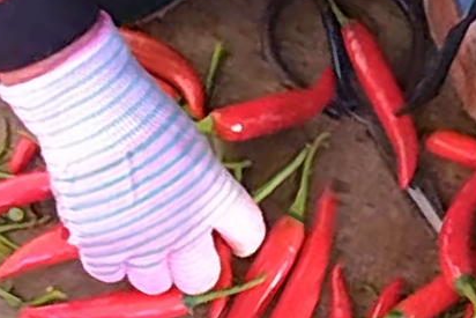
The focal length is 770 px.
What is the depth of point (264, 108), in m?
0.446
